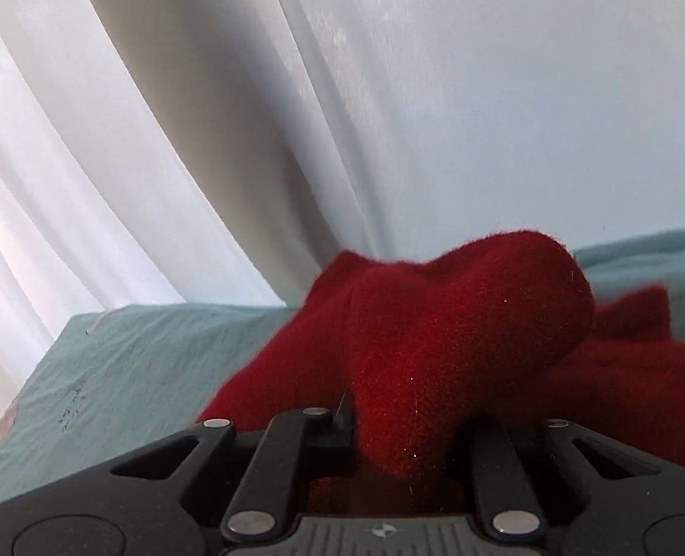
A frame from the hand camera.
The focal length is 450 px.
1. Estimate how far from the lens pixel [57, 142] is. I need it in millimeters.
Maybe 487 mm.
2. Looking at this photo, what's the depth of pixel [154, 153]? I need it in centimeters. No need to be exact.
The camera is 46 cm from pixel [154, 153].
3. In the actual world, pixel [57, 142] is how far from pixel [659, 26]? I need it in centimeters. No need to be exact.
The distance is about 66 cm.
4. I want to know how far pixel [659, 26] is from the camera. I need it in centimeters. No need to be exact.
Approximately 23 cm.
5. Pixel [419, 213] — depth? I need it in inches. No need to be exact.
That's 17 in.
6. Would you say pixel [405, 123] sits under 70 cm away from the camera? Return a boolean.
true
